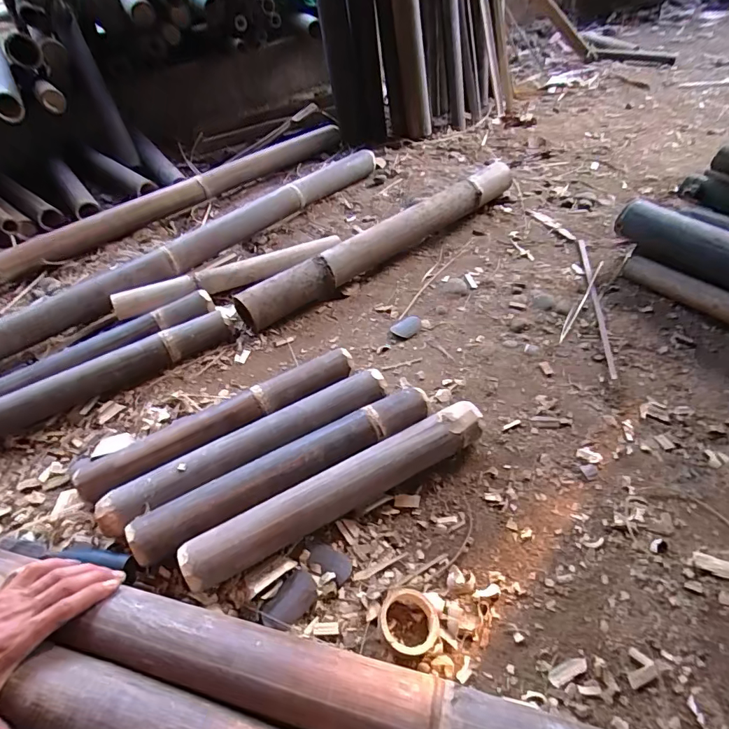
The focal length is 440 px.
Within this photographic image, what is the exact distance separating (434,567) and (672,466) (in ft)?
1.105

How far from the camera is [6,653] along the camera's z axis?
15.03 inches

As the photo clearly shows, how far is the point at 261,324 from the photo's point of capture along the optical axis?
2.643ft

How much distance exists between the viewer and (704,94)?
155.4cm

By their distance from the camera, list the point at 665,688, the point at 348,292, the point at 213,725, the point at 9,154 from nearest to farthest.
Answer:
1. the point at 213,725
2. the point at 665,688
3. the point at 348,292
4. the point at 9,154

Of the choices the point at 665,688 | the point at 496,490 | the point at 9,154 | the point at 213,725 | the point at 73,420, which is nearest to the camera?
the point at 213,725

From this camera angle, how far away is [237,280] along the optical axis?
0.873 metres

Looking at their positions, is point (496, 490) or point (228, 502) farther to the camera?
point (496, 490)

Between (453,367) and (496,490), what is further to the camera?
(453,367)

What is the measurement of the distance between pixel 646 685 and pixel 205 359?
2.365 feet

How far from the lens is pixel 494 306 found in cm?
80.4

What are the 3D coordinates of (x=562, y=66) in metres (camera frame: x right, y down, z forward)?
(0.845, -1.273, 1.882)

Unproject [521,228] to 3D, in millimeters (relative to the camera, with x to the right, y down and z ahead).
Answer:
(356, -308, 997)

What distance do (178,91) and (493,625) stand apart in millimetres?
1702

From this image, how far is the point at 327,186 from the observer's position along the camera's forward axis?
1189 millimetres

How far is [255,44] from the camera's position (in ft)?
4.695

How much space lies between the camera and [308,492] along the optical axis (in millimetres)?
512

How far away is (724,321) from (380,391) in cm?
58.5

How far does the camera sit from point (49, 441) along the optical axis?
0.668 m

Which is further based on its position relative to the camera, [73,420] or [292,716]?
[73,420]

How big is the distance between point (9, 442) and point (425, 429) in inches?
24.77

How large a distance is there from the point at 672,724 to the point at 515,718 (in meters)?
0.178

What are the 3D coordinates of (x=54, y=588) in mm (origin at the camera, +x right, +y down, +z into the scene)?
(-301, 217, 427)
